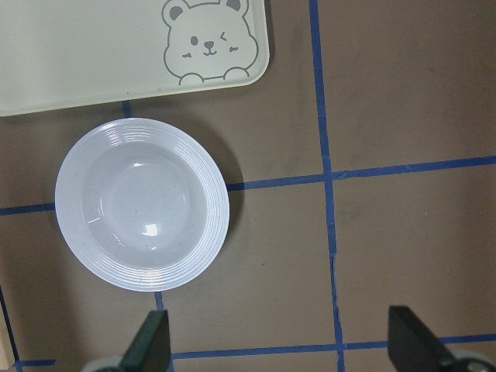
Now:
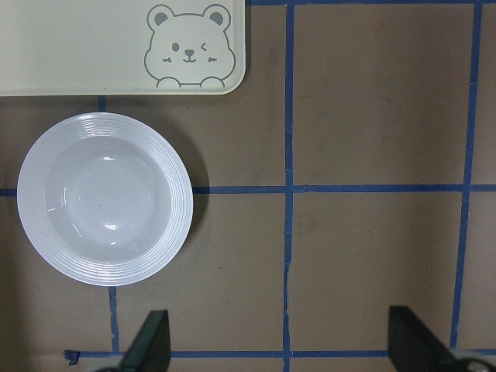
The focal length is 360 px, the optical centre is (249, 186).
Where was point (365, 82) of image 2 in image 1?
[401, 53]
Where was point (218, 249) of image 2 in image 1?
[259, 246]
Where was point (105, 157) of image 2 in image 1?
[136, 163]
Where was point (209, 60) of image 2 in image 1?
[230, 49]
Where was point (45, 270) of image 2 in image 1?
[91, 279]
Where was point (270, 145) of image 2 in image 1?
[303, 132]
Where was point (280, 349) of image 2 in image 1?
[333, 342]
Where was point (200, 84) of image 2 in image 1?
[223, 77]
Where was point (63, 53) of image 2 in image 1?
[82, 61]
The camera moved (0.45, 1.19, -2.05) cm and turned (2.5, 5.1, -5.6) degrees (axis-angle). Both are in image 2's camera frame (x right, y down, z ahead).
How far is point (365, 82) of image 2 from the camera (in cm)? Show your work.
In image 1: (401, 53)
Lens distortion: small
With the camera's turn undone = (401, 53) rotated by (-2.5, -5.1, 5.6) degrees = (374, 88)
Disparity in x = 374 − 365 = 9 px, too small to triangulate
Estimated depth ≈ 46.1 cm
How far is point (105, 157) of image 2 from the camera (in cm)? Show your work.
In image 1: (136, 163)
Lens distortion: small
With the camera's turn undone = (136, 163) rotated by (-2.5, -5.1, 5.6) degrees = (102, 165)
Disparity in y = 165 − 157 = 8 px, too small to triangulate
Estimated depth ≈ 46.9 cm
